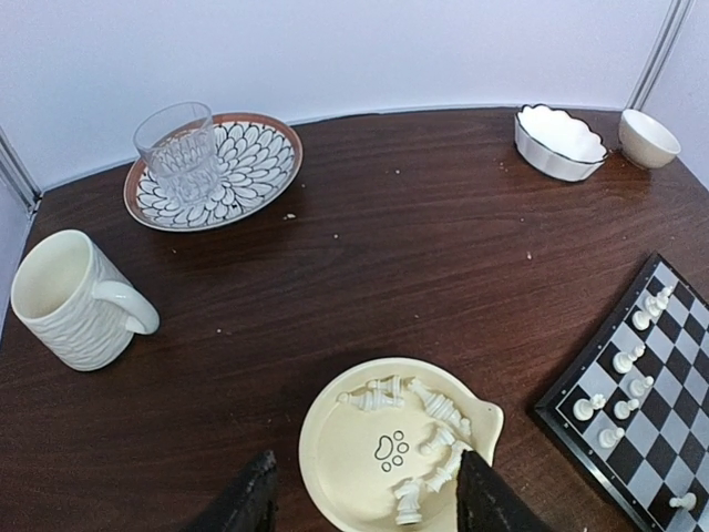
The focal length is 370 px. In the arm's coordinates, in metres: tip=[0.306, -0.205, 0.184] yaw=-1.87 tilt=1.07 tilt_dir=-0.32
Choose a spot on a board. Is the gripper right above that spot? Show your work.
Board: at (658, 464)
Where the gripper would land: (355, 498)
Error right in the image ≈ 0.256 m
Error up in the image ≈ -0.006 m, ignoring height (the point only appears above the landing spot because of the viewpoint)
Image right, in the arm's axes = (cos(yaw), sin(yaw)) = (cos(-1.87), sin(-1.87)) = (-0.295, -0.956)
Image up, in the arm's axes = (-sin(yaw), cos(yaw)) = (0.956, -0.295)
Move = error right · image right + error up · image up = 0.256 · (-0.295, -0.956) + (-0.006) · (0.956, -0.295) = (-0.081, -0.243) m
Target = tip + move = (0.306, -0.205) + (-0.081, -0.243) = (0.225, -0.448) m
Length of the move = √((-0.081)² + (-0.243)²) = 0.256 m
Lined up (within 0.02 m)? 0.256 ≥ 0.02, so no
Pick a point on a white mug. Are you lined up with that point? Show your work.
White mug: at (72, 298)
Where the gripper would land: (355, 498)
Error right in the image ≈ -0.215 m
Error up in the image ≈ 0.102 m
Image right, in the arm's axes = (cos(yaw), sin(yaw)) = (cos(-1.87), sin(-1.87)) = (-0.295, -0.956)
Image up, in the arm's axes = (-sin(yaw), cos(yaw)) = (0.956, -0.295)
Move = error right · image right + error up · image up = -0.215 · (-0.295, -0.956) + 0.102 · (0.956, -0.295) = (0.161, 0.175) m
Target = tip + move = (0.306, -0.205) + (0.161, 0.175) = (0.467, -0.030) m
Length of the move = √(0.161² + 0.175²) = 0.238 m
Lined up (within 0.02 m)? 0.238 ≥ 0.02, so no
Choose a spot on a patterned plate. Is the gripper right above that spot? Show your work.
Patterned plate: at (259, 150)
Where the gripper would land: (355, 498)
Error right in the image ≈ -0.127 m
Error up in the image ≈ 0.364 m
Image right, in the arm's axes = (cos(yaw), sin(yaw)) = (cos(-1.87), sin(-1.87)) = (-0.295, -0.956)
Image up, in the arm's axes = (-sin(yaw), cos(yaw)) = (0.956, -0.295)
Move = error right · image right + error up · image up = -0.127 · (-0.295, -0.956) + 0.364 · (0.956, -0.295) = (0.385, 0.014) m
Target = tip + move = (0.306, -0.205) + (0.385, 0.014) = (0.691, -0.191) m
Length of the move = √(0.385² + 0.014²) = 0.385 m
Lined up (within 0.02 m)? 0.385 ≥ 0.02, so no
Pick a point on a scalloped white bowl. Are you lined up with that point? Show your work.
Scalloped white bowl: at (559, 160)
Where the gripper would land: (355, 498)
Error right in the image ≈ 0.245 m
Error up in the image ≈ 0.351 m
Image right, in the arm's axes = (cos(yaw), sin(yaw)) = (cos(-1.87), sin(-1.87)) = (-0.295, -0.956)
Image up, in the arm's axes = (-sin(yaw), cos(yaw)) = (0.956, -0.295)
Move = error right · image right + error up · image up = 0.245 · (-0.295, -0.956) + 0.351 · (0.956, -0.295) = (0.263, -0.338) m
Target = tip + move = (0.306, -0.205) + (0.263, -0.338) = (0.569, -0.543) m
Length of the move = √(0.263² + (-0.338)²) = 0.428 m
Lined up (within 0.02 m)? 0.428 ≥ 0.02, so no
